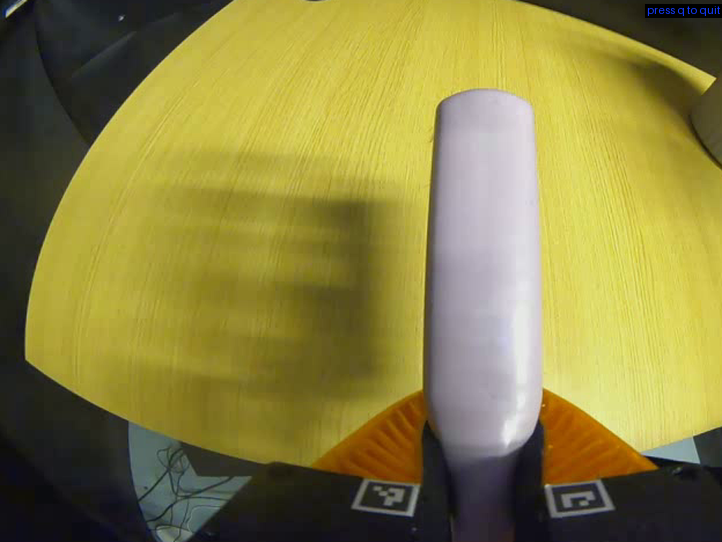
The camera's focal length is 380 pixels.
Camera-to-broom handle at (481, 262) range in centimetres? 10.9 centimeters.
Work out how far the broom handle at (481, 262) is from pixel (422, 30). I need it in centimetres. 44.3 centimeters.
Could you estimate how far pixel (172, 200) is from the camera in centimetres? 30.1 centimeters.
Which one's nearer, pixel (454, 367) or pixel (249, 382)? Pixel (454, 367).
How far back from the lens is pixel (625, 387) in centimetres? 23.2 centimeters.
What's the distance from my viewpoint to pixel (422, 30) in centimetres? 38.3 centimeters.
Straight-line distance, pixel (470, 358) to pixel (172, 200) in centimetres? 30.0 centimeters.
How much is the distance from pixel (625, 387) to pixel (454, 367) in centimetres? 23.3 centimeters.
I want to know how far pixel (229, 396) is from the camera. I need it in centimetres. 24.7 centimeters.
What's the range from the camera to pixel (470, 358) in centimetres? 10.5 centimeters.
